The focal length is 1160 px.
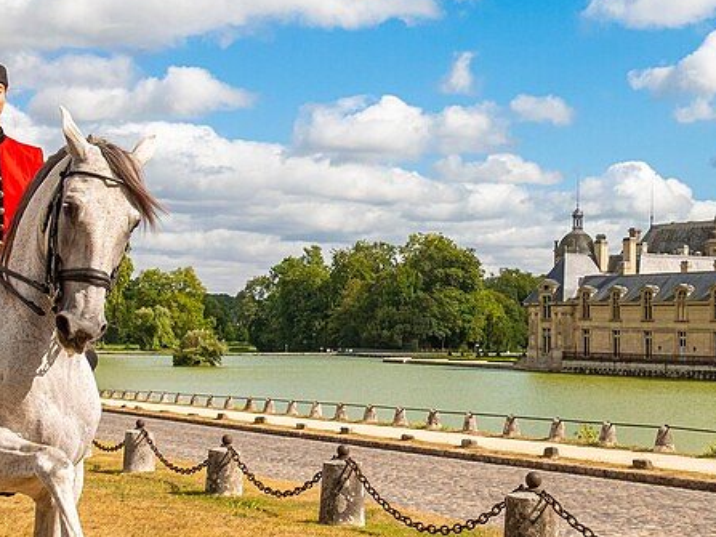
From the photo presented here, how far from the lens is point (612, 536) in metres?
13.6

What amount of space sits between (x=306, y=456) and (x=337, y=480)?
10.4 m

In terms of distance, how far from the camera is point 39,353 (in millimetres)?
5537

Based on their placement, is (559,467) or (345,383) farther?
(345,383)

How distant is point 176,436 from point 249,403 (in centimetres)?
1330

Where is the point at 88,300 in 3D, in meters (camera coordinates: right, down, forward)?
(-1.15, 0.15, 5.14)

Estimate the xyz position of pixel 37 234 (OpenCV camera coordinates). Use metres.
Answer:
(-1.46, -0.15, 5.51)

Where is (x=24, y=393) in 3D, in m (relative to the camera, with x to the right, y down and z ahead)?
(-1.54, 0.59, 5.54)

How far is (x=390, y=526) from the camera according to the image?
44.5ft

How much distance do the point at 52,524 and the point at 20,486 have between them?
248 mm

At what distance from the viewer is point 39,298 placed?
5.52 meters

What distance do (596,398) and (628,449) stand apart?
36.6m

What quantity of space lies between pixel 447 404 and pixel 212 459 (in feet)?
127

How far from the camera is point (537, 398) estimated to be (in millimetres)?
61064

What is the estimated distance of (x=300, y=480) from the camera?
62.8 ft

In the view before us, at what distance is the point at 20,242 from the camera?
5648 mm

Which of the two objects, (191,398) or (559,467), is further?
(191,398)

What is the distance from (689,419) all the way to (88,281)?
4304 centimetres

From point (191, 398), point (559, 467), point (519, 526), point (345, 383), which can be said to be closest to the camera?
point (519, 526)

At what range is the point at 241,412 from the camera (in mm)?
39329

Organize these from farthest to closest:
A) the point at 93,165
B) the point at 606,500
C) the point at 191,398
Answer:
the point at 191,398
the point at 606,500
the point at 93,165

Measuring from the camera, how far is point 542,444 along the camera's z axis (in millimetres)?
26442

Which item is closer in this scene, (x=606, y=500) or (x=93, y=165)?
(x=93, y=165)
